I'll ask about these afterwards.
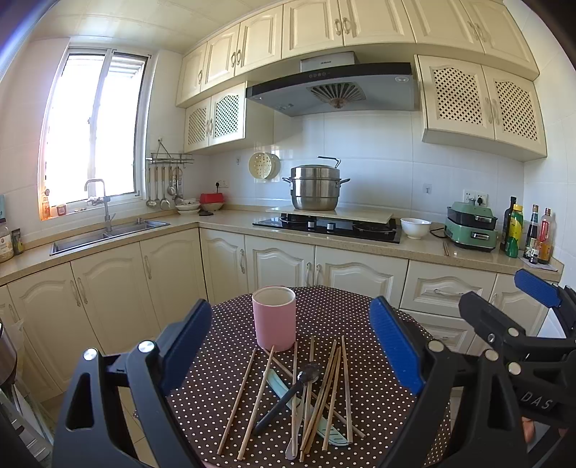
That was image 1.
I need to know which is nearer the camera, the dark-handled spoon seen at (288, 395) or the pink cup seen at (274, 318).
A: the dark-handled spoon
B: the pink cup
A
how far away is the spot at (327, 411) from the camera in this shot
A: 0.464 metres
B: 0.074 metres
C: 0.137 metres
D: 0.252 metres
D
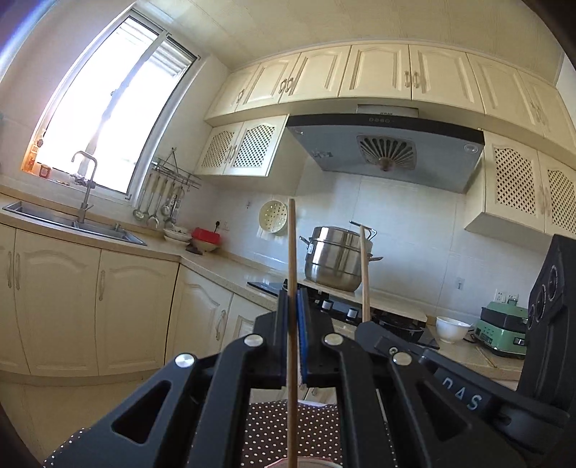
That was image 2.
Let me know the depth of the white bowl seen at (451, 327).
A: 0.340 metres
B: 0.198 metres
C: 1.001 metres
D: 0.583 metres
D
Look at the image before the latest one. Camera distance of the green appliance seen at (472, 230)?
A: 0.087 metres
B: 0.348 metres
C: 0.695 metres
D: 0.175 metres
C
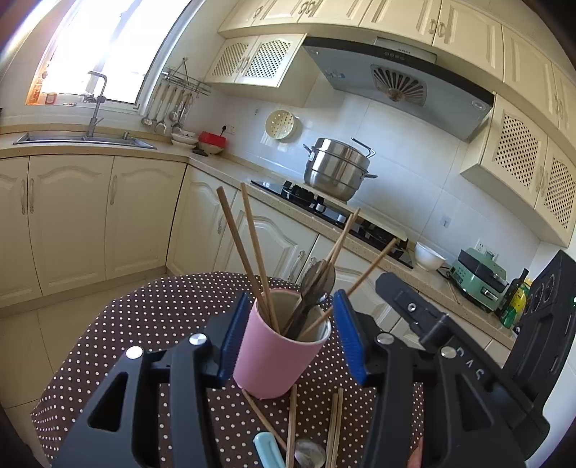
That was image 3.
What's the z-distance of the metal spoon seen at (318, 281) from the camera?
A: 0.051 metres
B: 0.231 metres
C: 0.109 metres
B
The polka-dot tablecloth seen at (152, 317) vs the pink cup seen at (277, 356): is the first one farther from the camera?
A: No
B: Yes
B
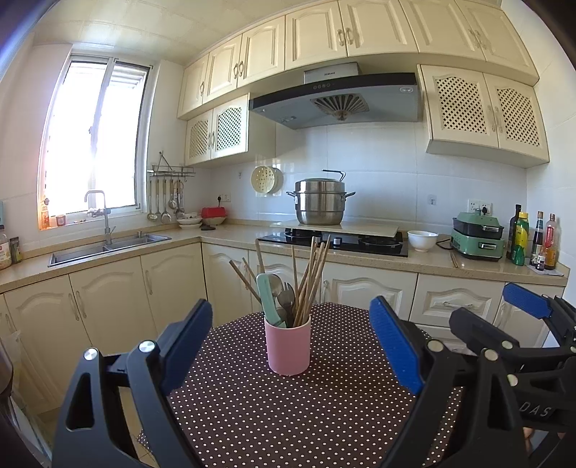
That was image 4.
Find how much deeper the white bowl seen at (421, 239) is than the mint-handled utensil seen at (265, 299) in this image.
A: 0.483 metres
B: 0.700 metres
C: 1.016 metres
A
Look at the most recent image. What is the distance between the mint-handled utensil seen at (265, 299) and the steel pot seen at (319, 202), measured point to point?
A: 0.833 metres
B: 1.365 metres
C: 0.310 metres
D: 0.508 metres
A
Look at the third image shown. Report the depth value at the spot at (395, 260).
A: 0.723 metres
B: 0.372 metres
A
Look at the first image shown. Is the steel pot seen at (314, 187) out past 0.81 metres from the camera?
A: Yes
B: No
A
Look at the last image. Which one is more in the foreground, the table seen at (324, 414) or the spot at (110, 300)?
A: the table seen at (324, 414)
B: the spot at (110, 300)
A
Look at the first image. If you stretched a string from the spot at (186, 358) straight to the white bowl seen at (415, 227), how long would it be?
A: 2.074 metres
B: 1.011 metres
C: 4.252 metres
B
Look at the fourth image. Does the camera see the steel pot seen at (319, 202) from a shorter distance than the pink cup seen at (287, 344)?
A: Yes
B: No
B
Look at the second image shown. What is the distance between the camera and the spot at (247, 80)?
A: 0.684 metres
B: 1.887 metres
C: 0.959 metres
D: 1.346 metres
D
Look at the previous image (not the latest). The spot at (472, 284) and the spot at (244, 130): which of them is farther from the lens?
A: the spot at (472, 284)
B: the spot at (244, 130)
B
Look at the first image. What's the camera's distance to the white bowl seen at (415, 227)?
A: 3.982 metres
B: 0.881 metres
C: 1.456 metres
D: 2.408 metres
B
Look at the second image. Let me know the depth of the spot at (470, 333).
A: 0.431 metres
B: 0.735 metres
B
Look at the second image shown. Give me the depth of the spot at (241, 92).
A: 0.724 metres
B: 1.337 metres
B
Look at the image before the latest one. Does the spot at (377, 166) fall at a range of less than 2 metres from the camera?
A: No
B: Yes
B
